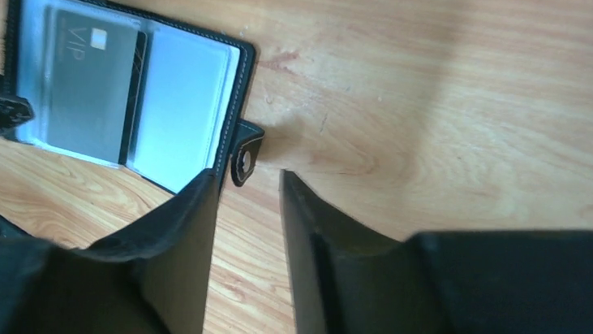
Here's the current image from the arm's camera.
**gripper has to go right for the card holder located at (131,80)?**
No.

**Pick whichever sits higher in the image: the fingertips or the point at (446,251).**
The fingertips.

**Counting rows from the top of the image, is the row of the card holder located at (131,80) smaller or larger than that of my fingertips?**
Smaller.

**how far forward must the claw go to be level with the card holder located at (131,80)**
0.077 meters.

